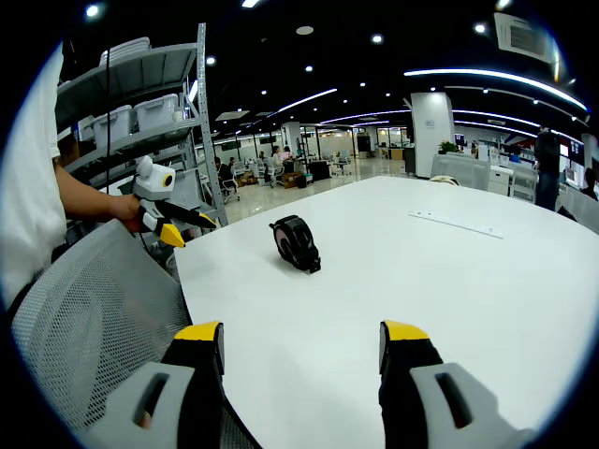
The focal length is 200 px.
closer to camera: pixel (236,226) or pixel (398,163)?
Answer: Pixel (236,226).
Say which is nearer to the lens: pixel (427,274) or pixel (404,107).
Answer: Pixel (427,274).
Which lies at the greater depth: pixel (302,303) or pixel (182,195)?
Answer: Pixel (182,195).
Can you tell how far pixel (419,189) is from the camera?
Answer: 77.7 centimetres.
